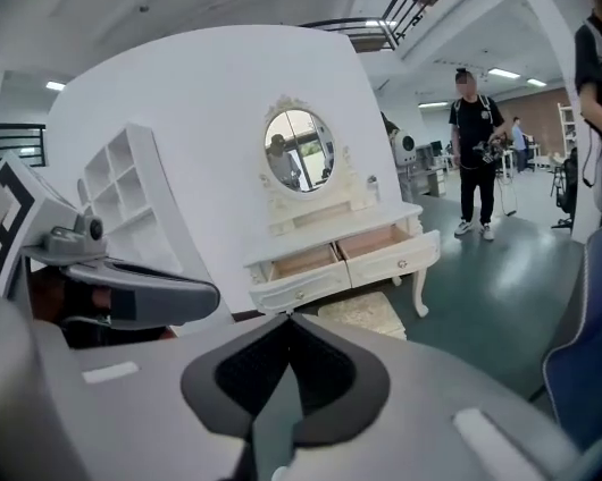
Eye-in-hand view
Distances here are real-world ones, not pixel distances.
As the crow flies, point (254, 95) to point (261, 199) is 72.0 cm.
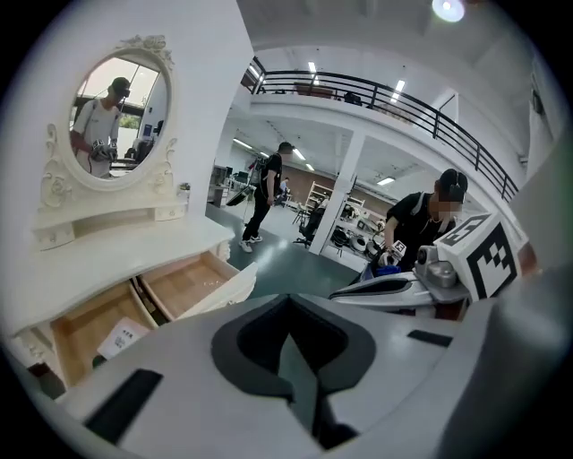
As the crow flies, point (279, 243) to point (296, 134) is 313.5 cm.
